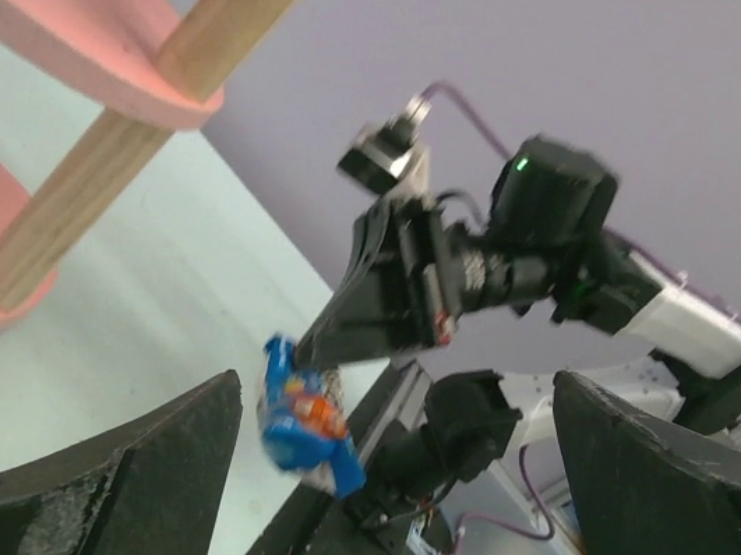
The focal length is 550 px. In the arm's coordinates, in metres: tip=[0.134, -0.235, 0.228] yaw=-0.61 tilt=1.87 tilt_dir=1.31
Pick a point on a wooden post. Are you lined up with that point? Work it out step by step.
Wooden post: at (233, 16)
Going straight down, the gripper lands: below the picture
Gap right in the picture ≈ -0.122 m
Gap up in the picture ≈ 0.140 m
Picture right, in the arm's axes = (cos(yaw), sin(yaw)) = (cos(-0.61), sin(-0.61)) = (0.820, -0.573)
Picture up, in the arm's axes = (-sin(yaw), cos(yaw)) = (0.573, 0.820)
Move = gap right · picture right + gap up · picture up = -0.122 · (0.820, -0.573) + 0.140 · (0.573, 0.820) = (-0.020, 0.185) m
New position = tip + move = (0.134, -0.235) + (-0.020, 0.185) = (0.114, -0.050) m
Length of the move = √((-0.020)² + 0.185²) = 0.186 m
Lined up (within 0.02 m)? 0.186 ≥ 0.02, so no
